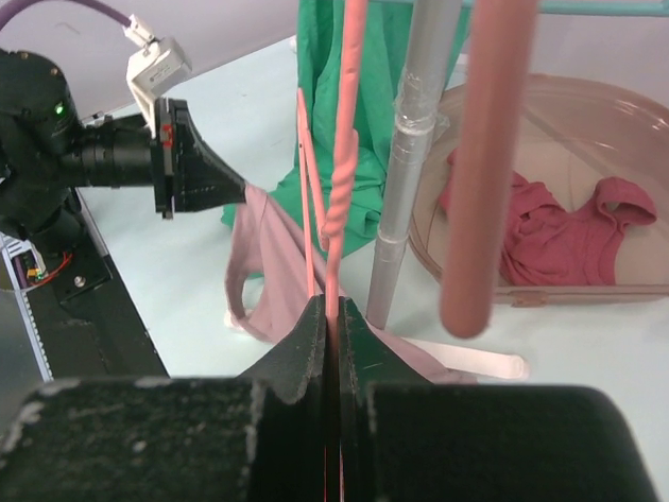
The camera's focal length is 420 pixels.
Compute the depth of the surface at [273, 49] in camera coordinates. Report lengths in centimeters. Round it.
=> 83
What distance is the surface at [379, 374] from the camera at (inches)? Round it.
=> 3
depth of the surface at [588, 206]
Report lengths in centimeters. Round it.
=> 61
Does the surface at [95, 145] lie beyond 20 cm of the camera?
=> Yes.
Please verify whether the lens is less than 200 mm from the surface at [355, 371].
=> Yes.
